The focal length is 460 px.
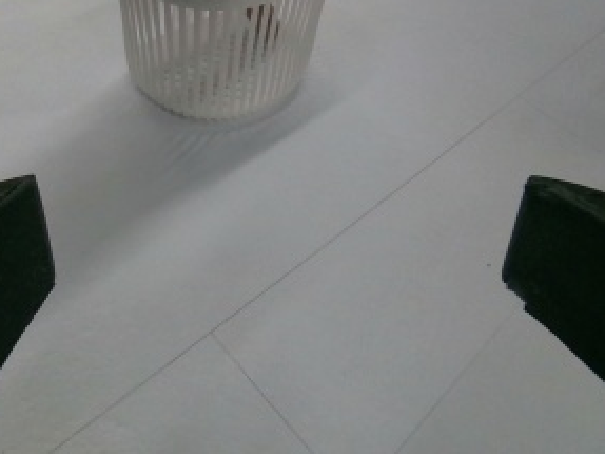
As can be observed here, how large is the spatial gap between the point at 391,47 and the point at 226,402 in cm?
30.2

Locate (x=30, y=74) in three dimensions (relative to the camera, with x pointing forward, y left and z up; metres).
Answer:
(0.276, 0.175, 0.098)

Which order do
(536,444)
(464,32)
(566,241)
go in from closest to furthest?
(566,241)
(536,444)
(464,32)

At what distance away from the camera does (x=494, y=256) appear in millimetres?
278

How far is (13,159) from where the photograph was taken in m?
0.238

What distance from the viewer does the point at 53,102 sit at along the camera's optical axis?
267mm

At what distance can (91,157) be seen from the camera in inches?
9.90

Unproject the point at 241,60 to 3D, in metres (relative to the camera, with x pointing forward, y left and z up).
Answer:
(0.252, 0.034, 0.092)

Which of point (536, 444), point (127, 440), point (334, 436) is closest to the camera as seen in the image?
point (127, 440)

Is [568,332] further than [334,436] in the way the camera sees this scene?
No

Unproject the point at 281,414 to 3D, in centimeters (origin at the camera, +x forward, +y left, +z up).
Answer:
(19.9, 1.0, -8.2)

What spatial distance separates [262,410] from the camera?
0.198 meters

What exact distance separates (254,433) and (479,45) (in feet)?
1.189

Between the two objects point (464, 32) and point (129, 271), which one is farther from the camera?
point (464, 32)

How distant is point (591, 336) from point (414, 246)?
0.191 m

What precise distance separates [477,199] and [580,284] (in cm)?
23.2

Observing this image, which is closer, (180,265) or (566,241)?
(566,241)

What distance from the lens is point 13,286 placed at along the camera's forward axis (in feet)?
0.229

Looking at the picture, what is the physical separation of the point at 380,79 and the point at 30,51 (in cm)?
24.6

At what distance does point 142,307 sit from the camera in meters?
0.210

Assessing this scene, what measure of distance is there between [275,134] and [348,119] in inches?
2.18

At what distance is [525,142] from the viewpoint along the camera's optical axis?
34.4cm

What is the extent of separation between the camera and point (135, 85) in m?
0.286
